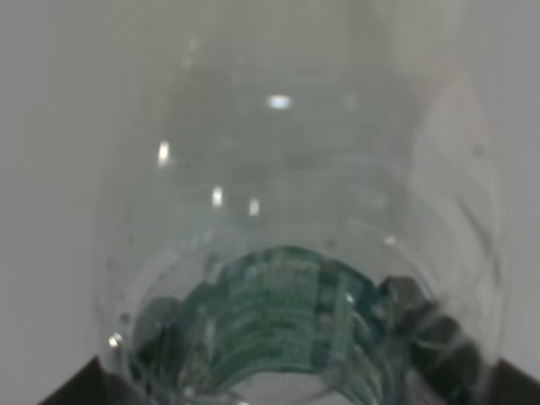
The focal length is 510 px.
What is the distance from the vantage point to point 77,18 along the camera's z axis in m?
0.293

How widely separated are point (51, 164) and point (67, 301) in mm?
83

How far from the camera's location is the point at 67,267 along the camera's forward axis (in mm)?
310

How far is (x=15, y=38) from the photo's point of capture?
0.291 metres

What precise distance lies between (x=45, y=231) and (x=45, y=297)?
40 millimetres

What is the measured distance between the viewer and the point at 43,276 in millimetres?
309

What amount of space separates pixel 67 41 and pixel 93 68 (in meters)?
0.020

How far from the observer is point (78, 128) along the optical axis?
0.988ft

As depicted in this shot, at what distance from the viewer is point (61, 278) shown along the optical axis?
1.020 ft

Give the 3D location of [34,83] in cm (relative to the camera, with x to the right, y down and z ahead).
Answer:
(-13.4, -6.6, 29.5)

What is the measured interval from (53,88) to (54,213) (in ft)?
0.238

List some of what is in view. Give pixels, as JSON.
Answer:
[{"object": "dark green label", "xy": [283, 324]}]

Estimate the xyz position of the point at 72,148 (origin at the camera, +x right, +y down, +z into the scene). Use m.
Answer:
(-0.115, -0.030, 0.302)

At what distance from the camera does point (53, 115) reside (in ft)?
0.980

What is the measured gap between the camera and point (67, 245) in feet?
1.014
